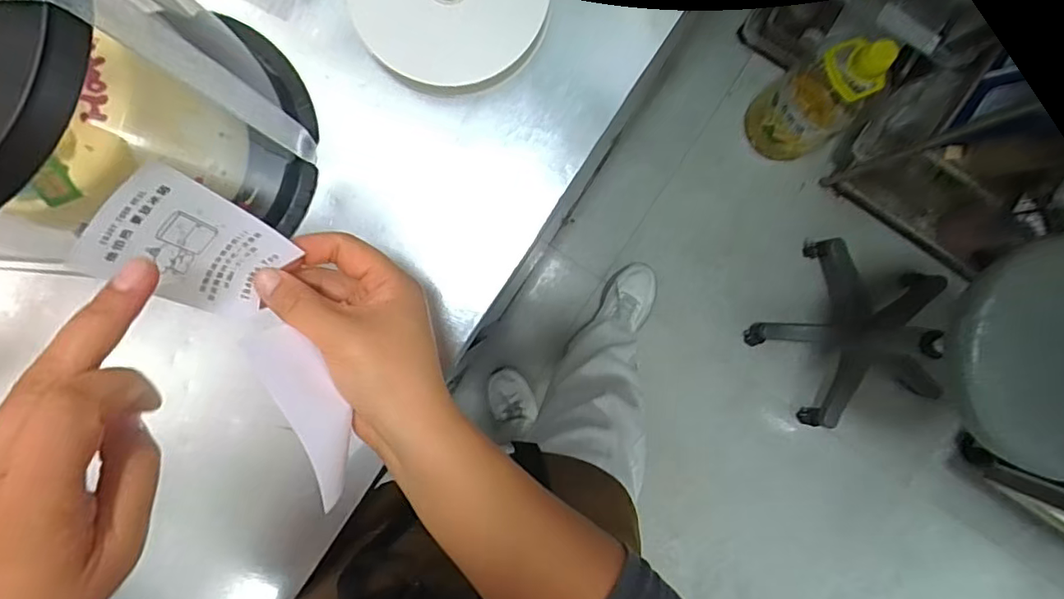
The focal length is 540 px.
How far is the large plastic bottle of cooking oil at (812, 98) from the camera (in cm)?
104.1
